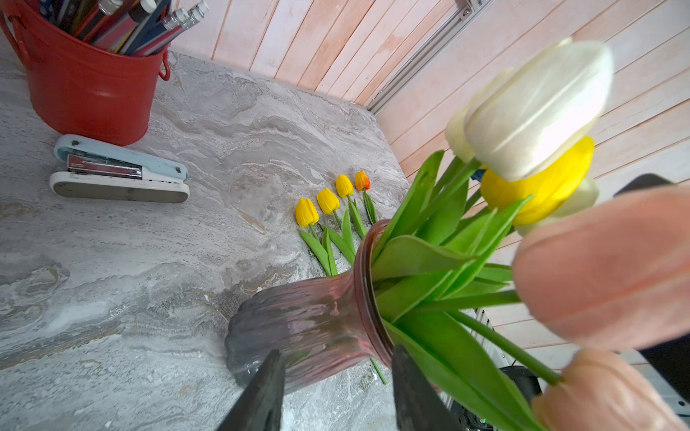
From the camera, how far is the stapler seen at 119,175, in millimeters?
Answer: around 235 millimeters
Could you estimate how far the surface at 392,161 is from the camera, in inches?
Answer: around 29.7 inches
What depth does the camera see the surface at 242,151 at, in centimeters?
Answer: around 38.2 centimeters
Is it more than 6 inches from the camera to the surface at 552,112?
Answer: no
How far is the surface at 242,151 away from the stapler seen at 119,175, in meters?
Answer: around 0.170 meters
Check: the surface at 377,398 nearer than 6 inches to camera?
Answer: no
